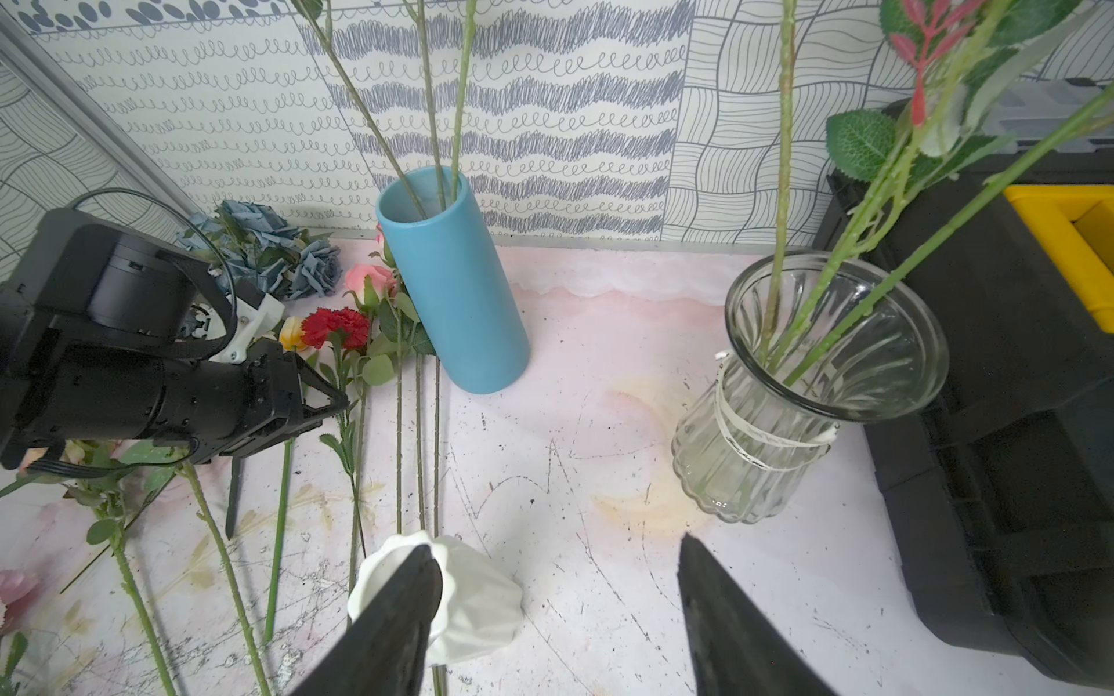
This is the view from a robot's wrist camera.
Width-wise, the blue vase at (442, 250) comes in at 0.08 meters.
